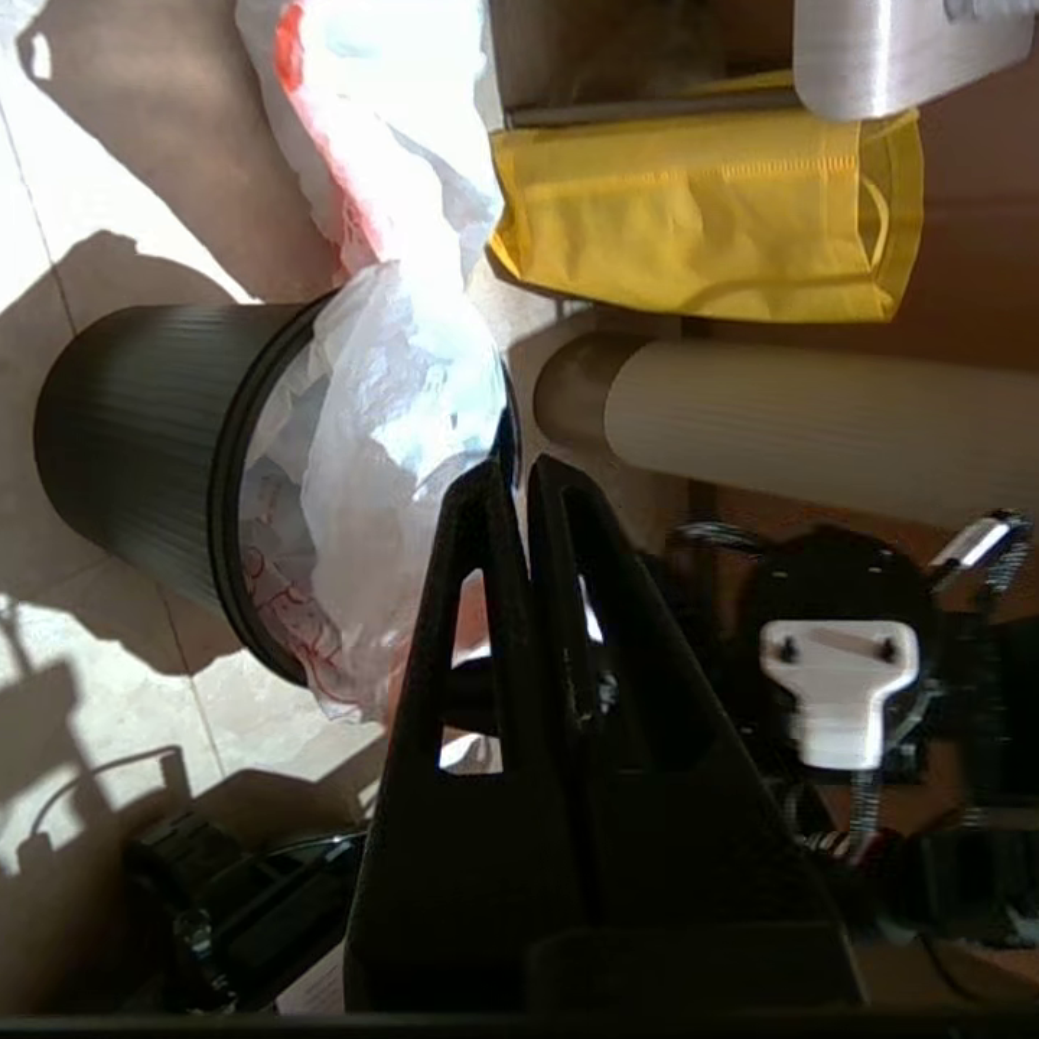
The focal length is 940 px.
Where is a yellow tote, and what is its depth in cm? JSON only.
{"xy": [732, 214], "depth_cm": 80.1}
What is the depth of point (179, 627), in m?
0.800
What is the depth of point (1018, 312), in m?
0.941
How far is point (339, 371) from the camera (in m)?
0.468
